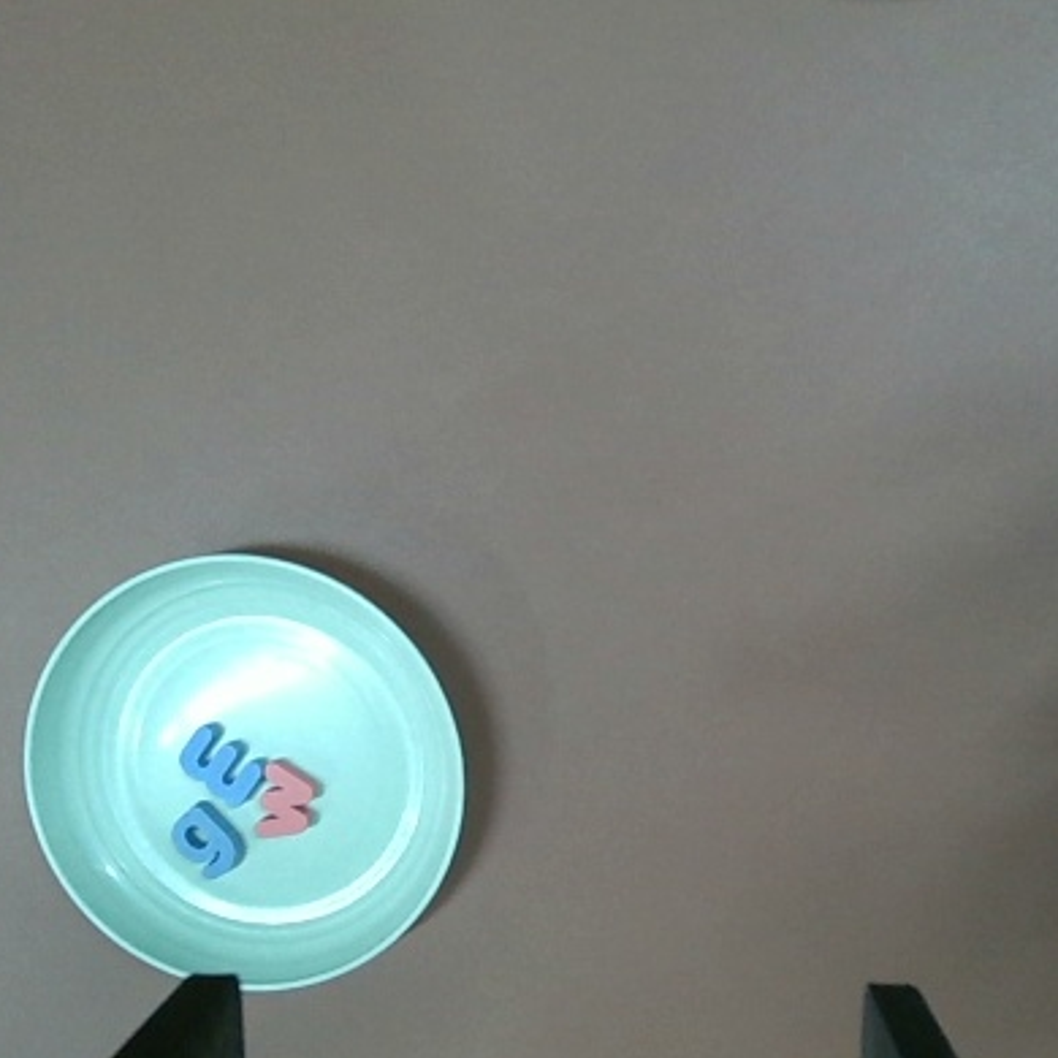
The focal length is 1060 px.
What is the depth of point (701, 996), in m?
0.50
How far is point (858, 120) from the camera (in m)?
0.45
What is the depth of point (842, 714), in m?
0.48
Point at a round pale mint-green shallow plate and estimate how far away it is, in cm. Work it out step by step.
Location: (261, 647)
Edge pixels: (85, 614), (403, 932)
Apparent span = sqrt((403 - 85)^2 + (932 - 614)^2) = 450 px
Real span ≈ 19.9 cm
Distance = focal length * real span / apparent span = 1060 * 19.9 / 450 = 46.9 cm
